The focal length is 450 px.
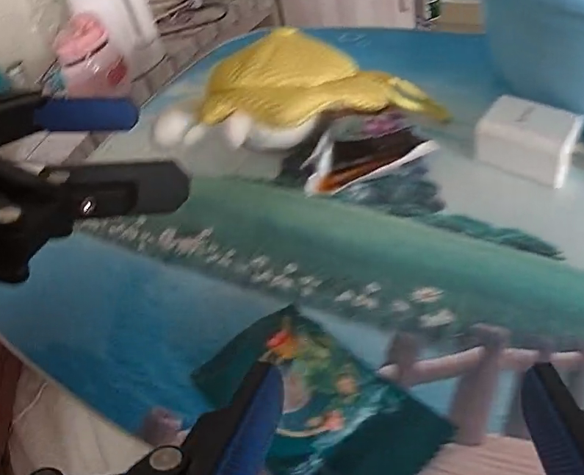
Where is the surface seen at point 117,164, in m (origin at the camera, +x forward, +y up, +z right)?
(0.146, 0.025, -0.061)

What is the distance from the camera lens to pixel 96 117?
0.737ft

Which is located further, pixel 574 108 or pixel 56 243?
pixel 56 243

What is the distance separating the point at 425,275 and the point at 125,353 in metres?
0.133

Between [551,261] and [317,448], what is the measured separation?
11.7cm

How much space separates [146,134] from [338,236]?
0.192 meters

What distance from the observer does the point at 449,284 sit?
167mm

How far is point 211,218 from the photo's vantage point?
230mm

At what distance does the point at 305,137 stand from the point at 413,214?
0.066 m

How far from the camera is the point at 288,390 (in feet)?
0.474

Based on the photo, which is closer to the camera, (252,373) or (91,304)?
(252,373)

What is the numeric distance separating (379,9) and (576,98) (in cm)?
101.4

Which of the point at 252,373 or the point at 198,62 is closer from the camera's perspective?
the point at 252,373

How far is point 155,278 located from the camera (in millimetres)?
211

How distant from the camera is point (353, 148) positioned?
0.206m

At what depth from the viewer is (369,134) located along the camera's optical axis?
0.664ft

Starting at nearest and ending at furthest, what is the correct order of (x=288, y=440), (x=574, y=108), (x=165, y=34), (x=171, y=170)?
(x=288, y=440), (x=171, y=170), (x=574, y=108), (x=165, y=34)

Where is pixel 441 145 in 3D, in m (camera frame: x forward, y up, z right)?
(0.227, 0.049, 0.078)

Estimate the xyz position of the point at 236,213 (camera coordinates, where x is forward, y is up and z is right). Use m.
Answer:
(0.228, 0.012, -0.029)

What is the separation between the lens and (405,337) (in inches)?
6.18

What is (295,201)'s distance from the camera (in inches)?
8.75

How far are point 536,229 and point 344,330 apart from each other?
9.4 cm

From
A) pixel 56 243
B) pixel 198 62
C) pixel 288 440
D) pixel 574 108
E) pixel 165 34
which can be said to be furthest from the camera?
pixel 165 34
